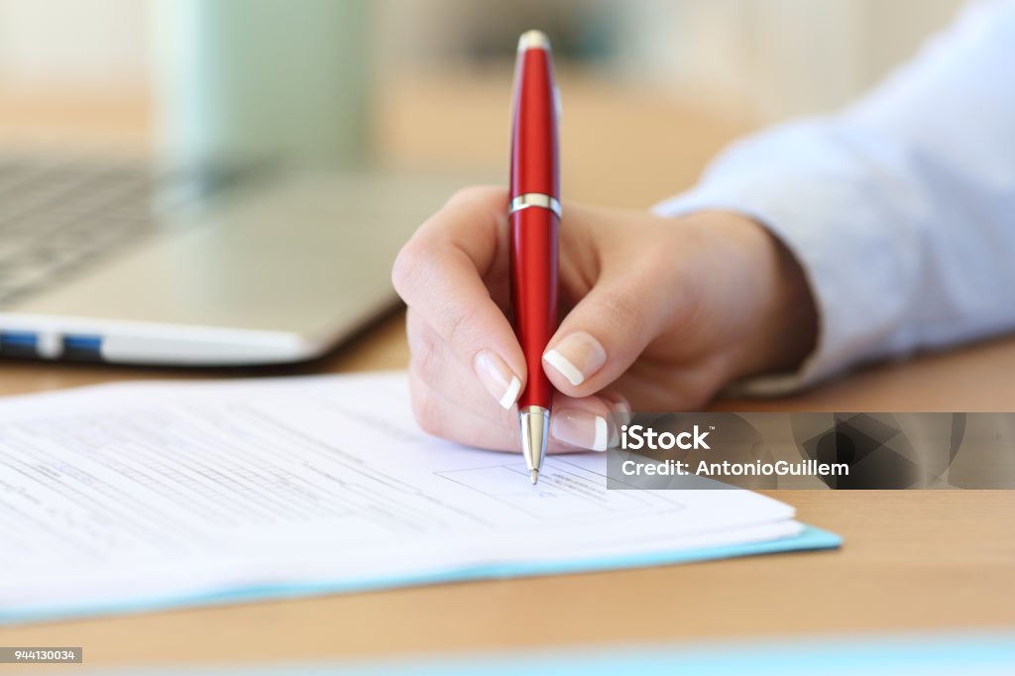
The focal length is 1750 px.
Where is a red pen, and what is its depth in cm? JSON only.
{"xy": [533, 231], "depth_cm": 50.0}
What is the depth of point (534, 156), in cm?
51.8
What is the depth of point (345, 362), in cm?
61.1
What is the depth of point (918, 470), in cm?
49.8
